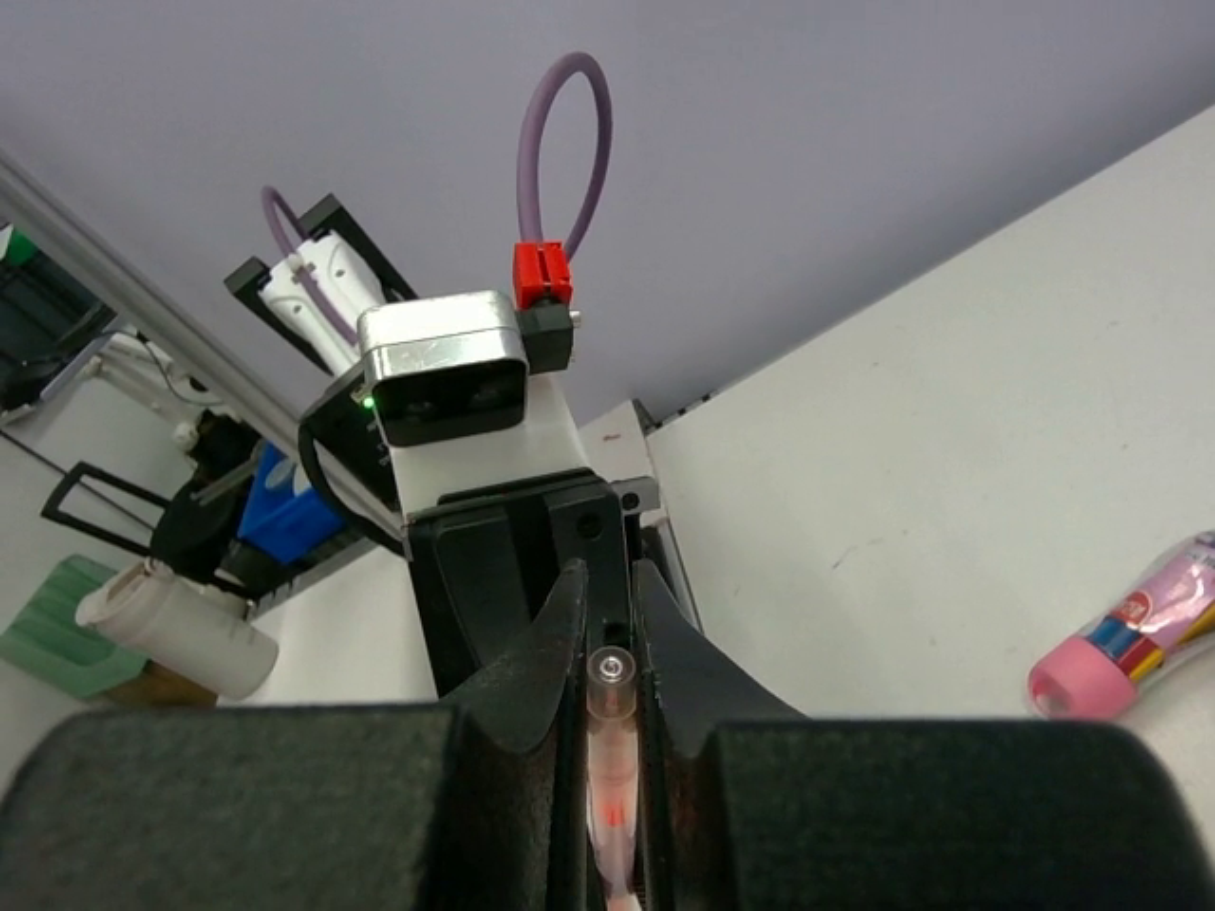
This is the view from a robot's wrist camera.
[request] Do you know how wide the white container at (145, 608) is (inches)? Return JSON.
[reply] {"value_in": 3.2}
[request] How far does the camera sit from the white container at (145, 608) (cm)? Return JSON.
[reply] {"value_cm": 75.7}
